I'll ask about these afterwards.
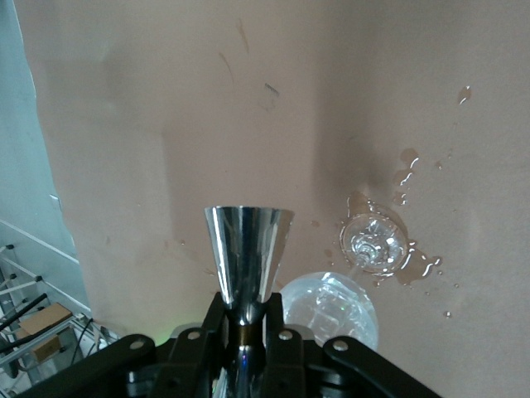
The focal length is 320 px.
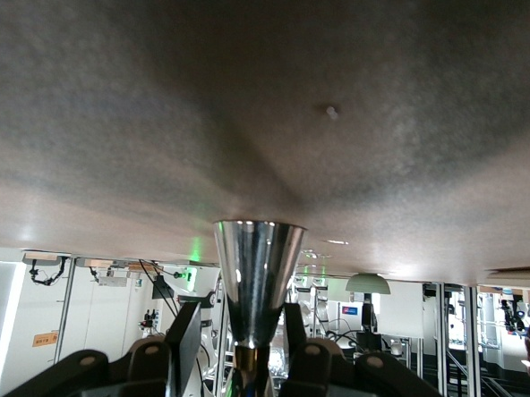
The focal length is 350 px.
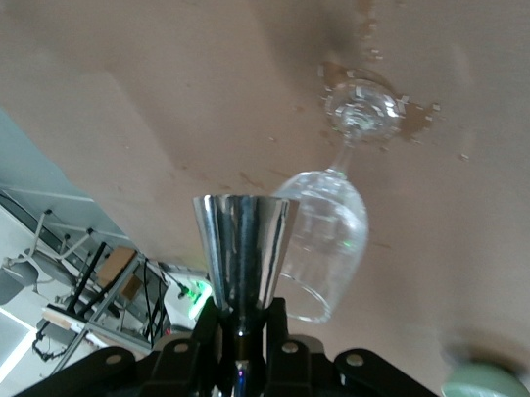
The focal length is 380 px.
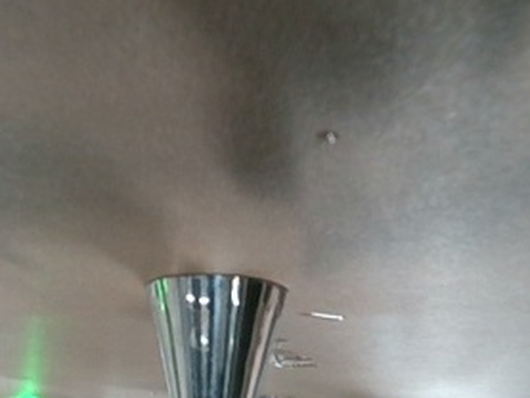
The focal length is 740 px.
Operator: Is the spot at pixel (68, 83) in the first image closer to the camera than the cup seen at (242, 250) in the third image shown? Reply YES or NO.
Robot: NO
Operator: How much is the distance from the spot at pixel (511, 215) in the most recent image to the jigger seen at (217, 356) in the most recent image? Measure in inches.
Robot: 3.5 in
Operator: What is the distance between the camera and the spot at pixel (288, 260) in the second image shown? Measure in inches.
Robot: 5.5 in
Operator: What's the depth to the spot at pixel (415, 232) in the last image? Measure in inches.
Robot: 6.1 in
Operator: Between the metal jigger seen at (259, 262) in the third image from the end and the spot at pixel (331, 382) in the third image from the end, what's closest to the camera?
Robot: the spot at pixel (331, 382) in the third image from the end
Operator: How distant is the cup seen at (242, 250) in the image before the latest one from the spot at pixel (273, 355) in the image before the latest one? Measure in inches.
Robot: 1.3 in
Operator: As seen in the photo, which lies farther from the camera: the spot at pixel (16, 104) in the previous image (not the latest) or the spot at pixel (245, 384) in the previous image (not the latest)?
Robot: the spot at pixel (16, 104) in the previous image (not the latest)
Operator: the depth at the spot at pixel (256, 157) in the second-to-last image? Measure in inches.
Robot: 18.1 in
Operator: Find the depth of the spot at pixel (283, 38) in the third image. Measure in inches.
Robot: 12.7 in
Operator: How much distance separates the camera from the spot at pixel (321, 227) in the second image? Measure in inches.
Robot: 5.4 in
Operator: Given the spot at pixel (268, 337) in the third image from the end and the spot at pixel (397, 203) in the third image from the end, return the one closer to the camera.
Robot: the spot at pixel (397, 203) in the third image from the end
